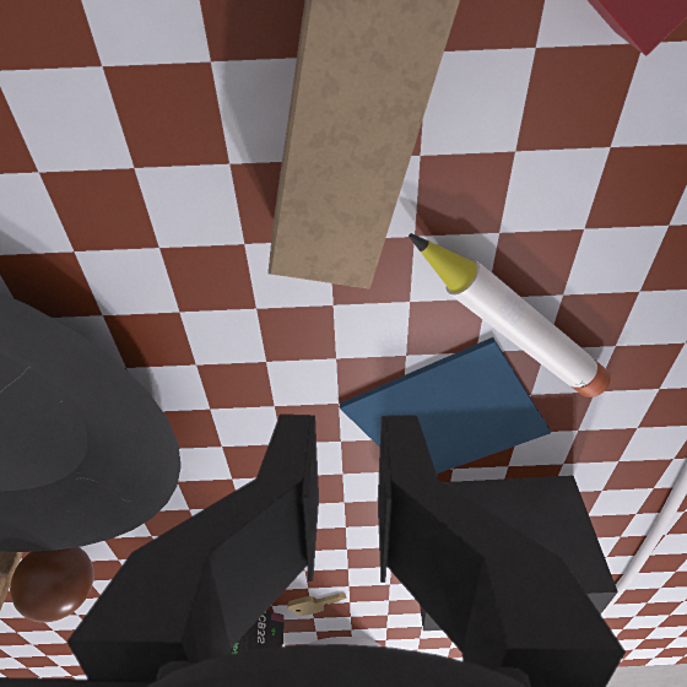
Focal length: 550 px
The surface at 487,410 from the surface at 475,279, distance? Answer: 3.2 inches
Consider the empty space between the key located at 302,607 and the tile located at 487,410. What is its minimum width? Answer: 5.7 inches
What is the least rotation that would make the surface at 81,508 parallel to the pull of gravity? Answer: 77°
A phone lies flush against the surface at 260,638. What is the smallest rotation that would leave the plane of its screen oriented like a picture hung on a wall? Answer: 0°
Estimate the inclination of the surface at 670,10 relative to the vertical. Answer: 90°
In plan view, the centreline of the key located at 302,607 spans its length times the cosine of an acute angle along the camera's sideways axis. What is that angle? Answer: 29°
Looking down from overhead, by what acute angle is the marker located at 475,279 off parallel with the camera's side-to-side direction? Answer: 42°
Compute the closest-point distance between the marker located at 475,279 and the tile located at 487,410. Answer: 0.3 inches
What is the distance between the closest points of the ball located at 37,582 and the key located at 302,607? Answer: 5.2 inches
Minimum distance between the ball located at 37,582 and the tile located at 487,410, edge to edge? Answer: 6.9 inches
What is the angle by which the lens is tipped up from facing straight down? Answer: 44°
